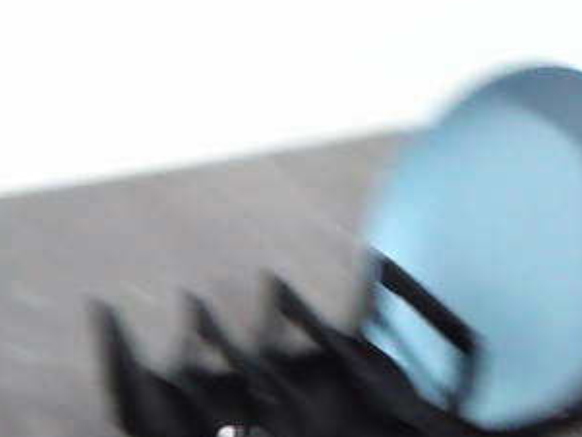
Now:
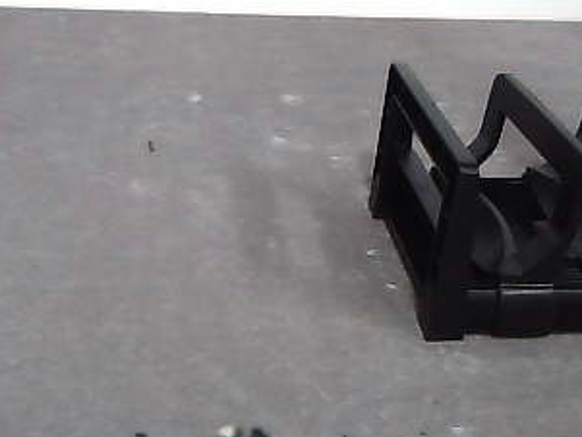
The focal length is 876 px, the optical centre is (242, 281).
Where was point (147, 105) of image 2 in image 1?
out of view
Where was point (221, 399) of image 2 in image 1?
out of view
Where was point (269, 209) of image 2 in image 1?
out of view
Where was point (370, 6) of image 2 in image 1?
[95, 167]
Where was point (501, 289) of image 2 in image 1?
out of view
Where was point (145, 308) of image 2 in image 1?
out of view
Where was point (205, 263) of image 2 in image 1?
out of view
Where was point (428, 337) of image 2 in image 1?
out of view
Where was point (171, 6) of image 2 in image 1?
out of view
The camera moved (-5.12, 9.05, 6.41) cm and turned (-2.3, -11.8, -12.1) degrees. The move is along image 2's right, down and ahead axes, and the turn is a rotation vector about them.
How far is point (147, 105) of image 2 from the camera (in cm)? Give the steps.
In image 1: out of view, so can't triangulate
Depth by eye: about 56.2 cm
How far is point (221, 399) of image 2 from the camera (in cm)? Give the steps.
In image 1: out of view, so can't triangulate
Depth by eye: about 32.2 cm
